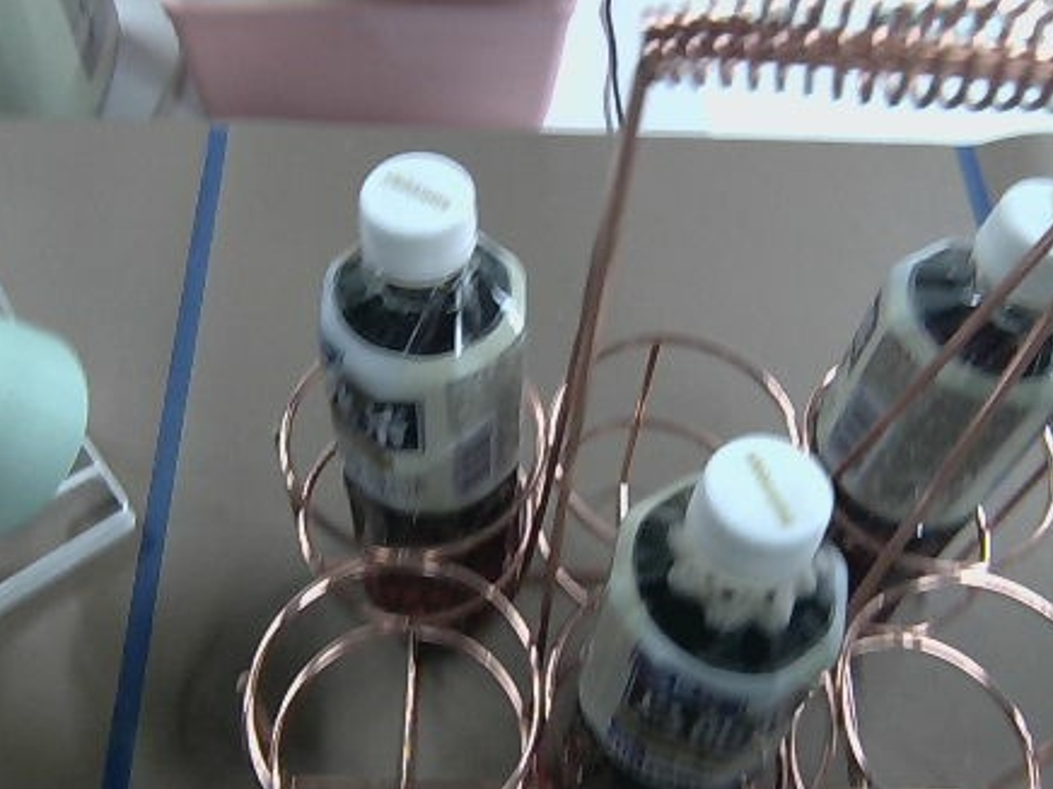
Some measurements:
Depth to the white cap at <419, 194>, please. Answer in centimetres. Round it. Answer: 29cm
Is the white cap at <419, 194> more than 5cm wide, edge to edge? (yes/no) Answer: no
